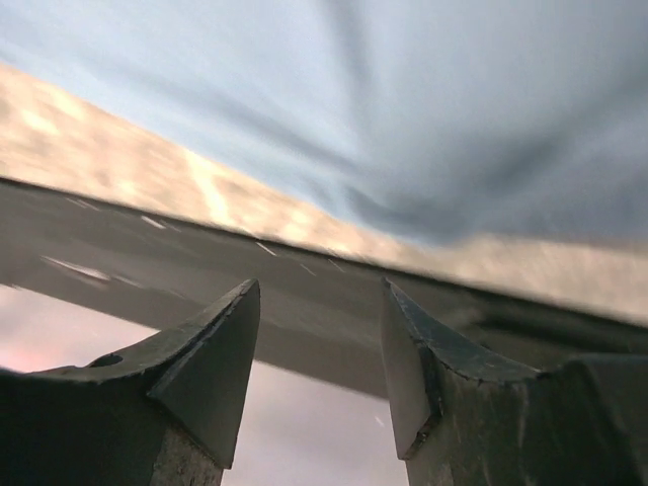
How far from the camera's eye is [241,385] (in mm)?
120

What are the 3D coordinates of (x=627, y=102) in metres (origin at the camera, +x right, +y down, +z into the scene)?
(0.097, -0.046, 0.130)

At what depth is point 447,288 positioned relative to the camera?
8.00 inches

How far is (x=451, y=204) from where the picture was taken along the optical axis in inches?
6.84

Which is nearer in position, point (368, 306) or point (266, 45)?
point (266, 45)

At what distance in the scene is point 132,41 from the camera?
0.180 metres

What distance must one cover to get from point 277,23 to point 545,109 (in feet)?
0.343

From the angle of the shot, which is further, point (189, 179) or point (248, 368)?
point (189, 179)

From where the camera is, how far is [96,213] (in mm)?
265

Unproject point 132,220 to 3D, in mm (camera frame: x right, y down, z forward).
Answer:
(-130, -14, 256)

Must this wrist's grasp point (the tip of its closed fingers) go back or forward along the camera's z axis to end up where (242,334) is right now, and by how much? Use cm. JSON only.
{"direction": "back", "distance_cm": 2.9}

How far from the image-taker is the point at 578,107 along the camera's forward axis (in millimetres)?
135

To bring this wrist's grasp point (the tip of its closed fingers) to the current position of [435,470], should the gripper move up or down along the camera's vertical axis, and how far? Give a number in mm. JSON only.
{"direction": "down", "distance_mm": 24}

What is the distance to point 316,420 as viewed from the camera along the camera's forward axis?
336mm

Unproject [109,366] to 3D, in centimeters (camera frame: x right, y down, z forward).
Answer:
(-4.0, 2.2, 7.1)

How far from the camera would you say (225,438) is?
103 mm

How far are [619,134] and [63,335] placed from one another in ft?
1.642

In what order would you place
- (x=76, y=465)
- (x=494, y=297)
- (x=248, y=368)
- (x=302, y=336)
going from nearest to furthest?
(x=76, y=465)
(x=248, y=368)
(x=494, y=297)
(x=302, y=336)

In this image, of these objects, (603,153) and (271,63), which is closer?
(603,153)

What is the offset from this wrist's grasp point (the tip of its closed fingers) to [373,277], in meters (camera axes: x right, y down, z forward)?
(0.027, 0.001, 0.065)

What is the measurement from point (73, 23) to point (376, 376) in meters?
0.257

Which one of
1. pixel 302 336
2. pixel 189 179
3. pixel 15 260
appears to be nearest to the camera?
pixel 189 179

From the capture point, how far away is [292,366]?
293 millimetres

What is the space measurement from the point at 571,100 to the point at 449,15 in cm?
5.1

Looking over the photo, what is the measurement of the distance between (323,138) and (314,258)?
72mm

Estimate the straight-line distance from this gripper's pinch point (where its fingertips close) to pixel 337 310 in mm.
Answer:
92

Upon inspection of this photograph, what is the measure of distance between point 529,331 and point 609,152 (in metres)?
0.095
